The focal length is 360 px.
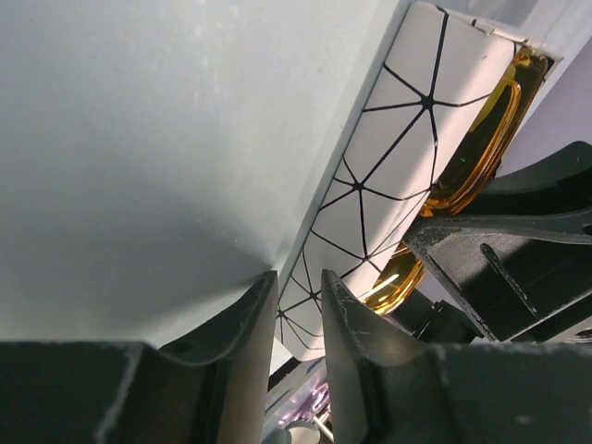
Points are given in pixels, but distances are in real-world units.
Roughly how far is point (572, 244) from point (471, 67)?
114mm

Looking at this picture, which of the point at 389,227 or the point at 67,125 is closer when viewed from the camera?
the point at 67,125

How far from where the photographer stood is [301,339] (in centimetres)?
18.2

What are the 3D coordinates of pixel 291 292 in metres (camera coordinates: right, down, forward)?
(-0.003, 0.031, 0.168)

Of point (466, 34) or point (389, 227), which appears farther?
point (389, 227)

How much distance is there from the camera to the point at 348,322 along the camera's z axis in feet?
0.292

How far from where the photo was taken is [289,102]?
8.0 cm

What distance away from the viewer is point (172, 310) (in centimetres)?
9.7

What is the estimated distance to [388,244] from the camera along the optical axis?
14.0cm

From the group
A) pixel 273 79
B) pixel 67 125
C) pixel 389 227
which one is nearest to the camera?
pixel 67 125

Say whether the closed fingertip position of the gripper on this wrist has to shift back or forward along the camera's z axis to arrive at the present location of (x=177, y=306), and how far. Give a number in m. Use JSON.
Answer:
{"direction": "back", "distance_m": 0.052}

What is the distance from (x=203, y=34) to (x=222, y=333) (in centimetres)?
6.1

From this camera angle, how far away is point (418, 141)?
107 millimetres

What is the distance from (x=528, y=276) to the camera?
16.5 cm

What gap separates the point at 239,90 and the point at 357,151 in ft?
0.199

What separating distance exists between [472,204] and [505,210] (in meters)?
0.022

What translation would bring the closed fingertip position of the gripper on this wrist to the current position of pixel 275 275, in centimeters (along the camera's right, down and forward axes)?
(-0.7, 0.1, -1.4)

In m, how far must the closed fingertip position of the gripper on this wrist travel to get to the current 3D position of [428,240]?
0.058

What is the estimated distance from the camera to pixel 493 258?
15.9 cm

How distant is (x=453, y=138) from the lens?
0.109m

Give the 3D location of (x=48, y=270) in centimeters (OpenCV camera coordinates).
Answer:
(-4.0, 0.7, 5.7)

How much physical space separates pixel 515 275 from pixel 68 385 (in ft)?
0.584

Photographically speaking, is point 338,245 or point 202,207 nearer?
point 202,207

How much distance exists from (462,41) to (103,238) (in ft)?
0.308

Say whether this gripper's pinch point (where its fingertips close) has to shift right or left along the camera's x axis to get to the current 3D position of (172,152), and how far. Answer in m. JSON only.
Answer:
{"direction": "left", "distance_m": 0.021}

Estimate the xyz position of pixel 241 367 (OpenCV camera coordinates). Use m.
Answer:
(-0.012, 0.029, 0.073)

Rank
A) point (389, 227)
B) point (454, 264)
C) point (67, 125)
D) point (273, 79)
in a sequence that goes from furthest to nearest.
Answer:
point (454, 264) > point (389, 227) > point (273, 79) > point (67, 125)
